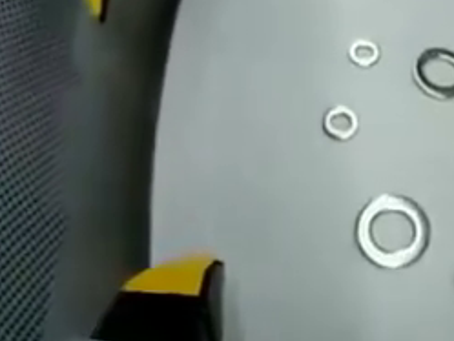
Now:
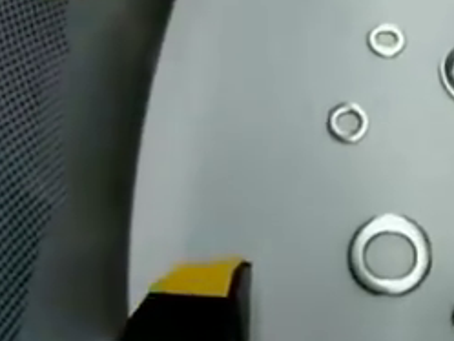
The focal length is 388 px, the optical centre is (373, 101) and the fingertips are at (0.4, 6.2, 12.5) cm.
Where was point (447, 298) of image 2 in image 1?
[449, 263]
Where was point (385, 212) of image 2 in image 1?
[383, 193]
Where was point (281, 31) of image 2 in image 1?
[272, 54]
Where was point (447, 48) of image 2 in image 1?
[416, 54]
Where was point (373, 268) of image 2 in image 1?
[379, 242]
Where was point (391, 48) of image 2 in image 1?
[368, 59]
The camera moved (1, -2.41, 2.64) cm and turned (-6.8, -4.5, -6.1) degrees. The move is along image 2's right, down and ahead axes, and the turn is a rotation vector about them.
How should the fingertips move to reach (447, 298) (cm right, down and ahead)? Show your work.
In image 1: (449, 263)
Lens distortion: too large to triangulate
Depth ~ 15.0 cm
Right of the camera ~ 3.2 cm
Down from the camera ~ 8.5 cm
From the fingertips = (right, down, depth) - fingertips = (3.2, 8.5, 15.0) - (0.4, 6.2, 12.5) = (2.8, 2.3, 2.5) cm
Between the fingers? no
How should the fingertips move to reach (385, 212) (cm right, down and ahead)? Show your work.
In image 1: (383, 193)
Lens distortion: small
Corrected for the turn = (383, 193) rotated by (6.8, 4.5, 6.1) degrees = (406, 148)
Disparity in y = 148 - 212 = -64 px
Pixels from centre = 148 - 101 = 47 px
Depth = (focal length * move down - pixels from centre * move ahead) / disparity = (388 * (-2.41) - 47 * 2.64) / (-64) = (-935.08 - 124.08) / (-64) = -1059.16 / (-64) = 16.5 cm
Right of the camera ~ 0.5 cm
Down from the camera ~ 4.9 cm
From the fingertips = (right, down, depth) - fingertips = (0.5, 4.9, 16.5) - (0.4, 6.2, 12.5) = (0.1, -1.3, 4.0) cm
Between the fingers? no
